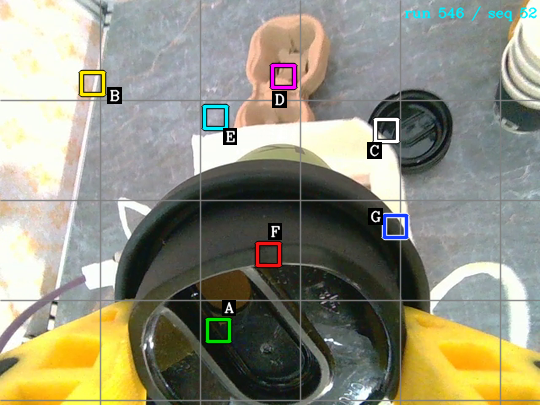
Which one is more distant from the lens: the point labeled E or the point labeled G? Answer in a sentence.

The point labeled E is the more distant one.

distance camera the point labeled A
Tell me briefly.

8.6 centimeters from the camera.

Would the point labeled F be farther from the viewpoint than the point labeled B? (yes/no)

no

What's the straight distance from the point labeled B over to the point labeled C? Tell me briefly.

Just about 69.5 centimeters.

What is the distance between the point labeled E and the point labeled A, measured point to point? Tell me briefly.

Best guess: 50.3 centimeters.

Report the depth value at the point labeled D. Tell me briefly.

Around 47.5 centimeters.

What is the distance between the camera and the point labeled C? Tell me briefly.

39.0 centimeters, roughly.

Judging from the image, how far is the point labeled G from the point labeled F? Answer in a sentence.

They're about 3.6 centimeters apart.

